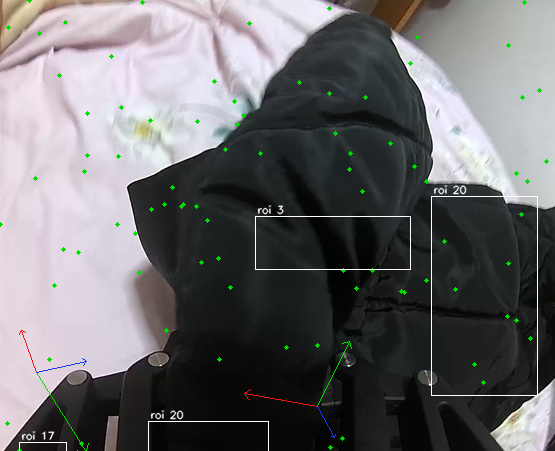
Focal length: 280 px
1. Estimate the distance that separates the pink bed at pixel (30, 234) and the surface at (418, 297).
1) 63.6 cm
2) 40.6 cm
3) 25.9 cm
2
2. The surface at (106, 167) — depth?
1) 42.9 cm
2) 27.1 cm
2
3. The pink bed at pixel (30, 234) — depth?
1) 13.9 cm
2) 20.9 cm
2
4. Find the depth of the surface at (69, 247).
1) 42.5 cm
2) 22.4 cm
2
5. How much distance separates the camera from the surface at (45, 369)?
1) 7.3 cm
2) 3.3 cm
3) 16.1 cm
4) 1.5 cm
3
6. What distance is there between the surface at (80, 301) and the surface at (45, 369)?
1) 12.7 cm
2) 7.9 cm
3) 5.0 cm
2
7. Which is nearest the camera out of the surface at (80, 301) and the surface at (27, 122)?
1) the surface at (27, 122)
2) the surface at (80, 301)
2
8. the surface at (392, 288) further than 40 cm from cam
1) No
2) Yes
1
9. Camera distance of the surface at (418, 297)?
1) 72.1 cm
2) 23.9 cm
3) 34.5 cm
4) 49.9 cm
2
